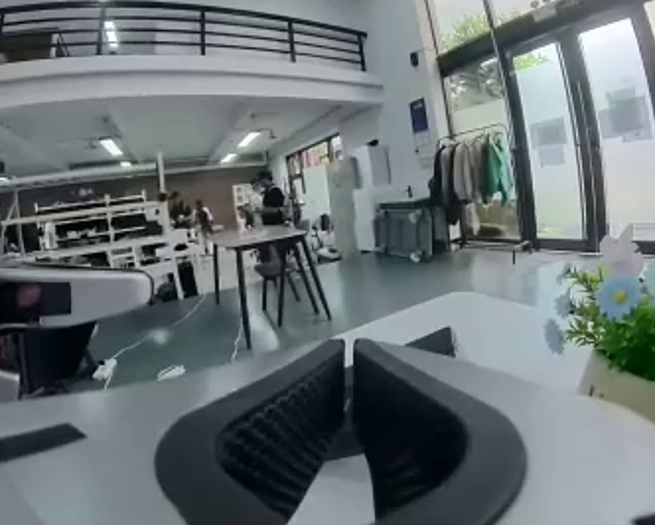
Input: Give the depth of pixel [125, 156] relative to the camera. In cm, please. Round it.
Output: 441
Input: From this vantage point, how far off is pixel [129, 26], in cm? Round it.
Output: 258
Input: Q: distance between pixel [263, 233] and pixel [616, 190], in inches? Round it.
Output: 133
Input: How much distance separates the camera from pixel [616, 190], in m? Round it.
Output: 2.11
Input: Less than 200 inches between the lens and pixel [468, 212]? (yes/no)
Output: Yes.
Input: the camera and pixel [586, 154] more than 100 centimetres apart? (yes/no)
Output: Yes.
